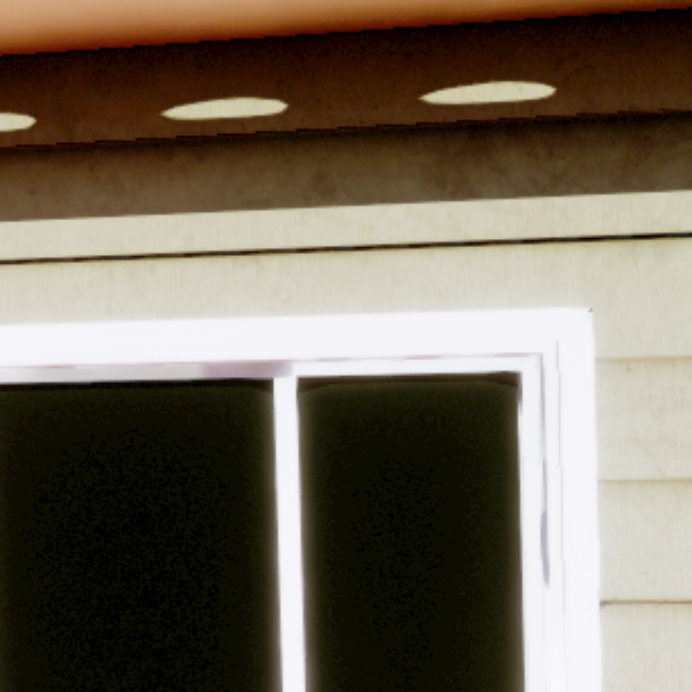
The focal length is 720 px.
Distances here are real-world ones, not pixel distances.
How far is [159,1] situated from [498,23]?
71 centimetres

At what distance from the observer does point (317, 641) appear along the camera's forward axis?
1630 mm

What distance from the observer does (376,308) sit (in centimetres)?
157

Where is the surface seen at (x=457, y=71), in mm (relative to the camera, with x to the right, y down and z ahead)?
(220, -576, 1572)

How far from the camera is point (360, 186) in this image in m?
1.56

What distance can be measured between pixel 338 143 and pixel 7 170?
73cm

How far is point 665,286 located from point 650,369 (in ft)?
0.57

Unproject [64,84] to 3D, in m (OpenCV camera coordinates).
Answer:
(-0.62, -0.58, 1.51)

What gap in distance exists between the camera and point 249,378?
1.61 metres

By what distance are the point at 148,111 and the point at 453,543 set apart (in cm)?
115

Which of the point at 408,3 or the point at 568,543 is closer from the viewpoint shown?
the point at 408,3

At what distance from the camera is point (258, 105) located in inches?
60.6

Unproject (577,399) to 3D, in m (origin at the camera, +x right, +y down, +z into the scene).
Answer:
(0.46, 0.11, 1.60)

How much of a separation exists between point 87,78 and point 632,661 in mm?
1692

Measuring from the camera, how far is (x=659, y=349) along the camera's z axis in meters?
1.61

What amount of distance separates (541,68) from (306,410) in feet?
2.84

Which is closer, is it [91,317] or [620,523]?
[91,317]

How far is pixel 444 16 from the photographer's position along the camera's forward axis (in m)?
1.53

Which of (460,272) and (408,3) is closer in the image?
(408,3)

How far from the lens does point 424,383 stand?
64.4 inches

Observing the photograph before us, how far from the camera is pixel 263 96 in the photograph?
154 centimetres
